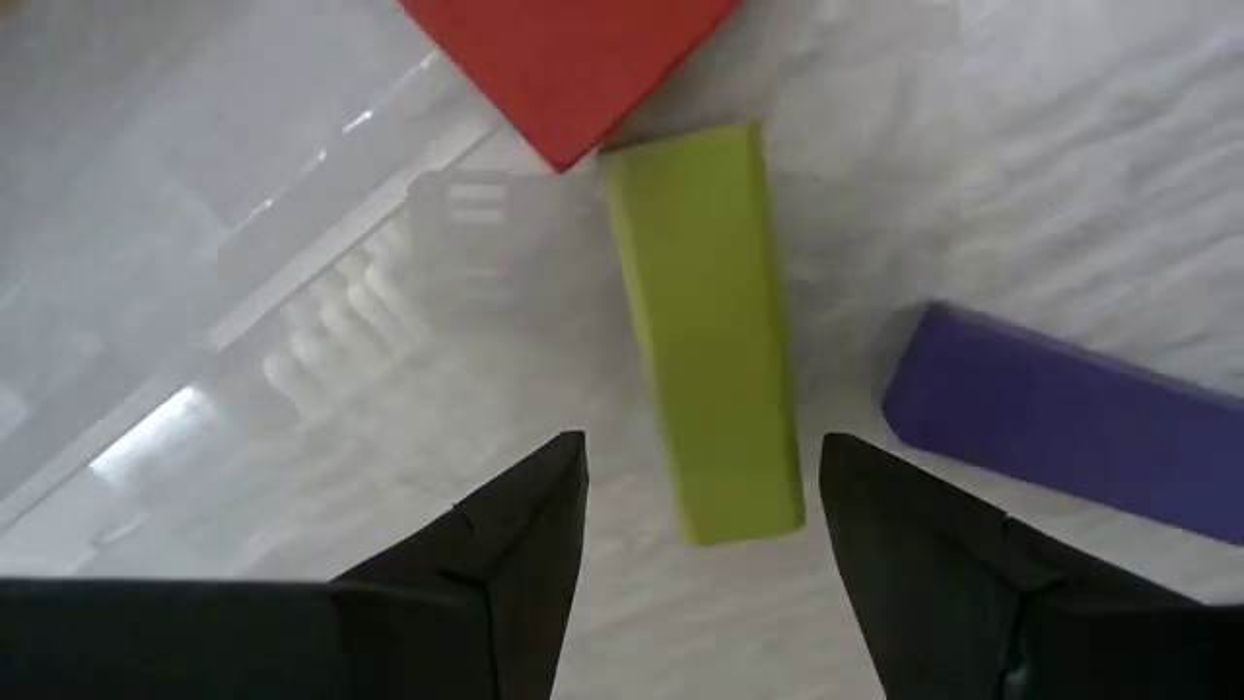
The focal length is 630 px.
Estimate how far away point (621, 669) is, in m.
0.159
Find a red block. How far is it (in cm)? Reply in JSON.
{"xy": [564, 57], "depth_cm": 8.9}
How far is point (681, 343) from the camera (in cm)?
10.9
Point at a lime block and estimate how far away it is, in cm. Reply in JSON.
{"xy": [708, 319], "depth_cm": 10.7}
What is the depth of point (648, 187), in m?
0.100
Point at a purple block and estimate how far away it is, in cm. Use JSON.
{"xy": [1079, 413], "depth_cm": 10.9}
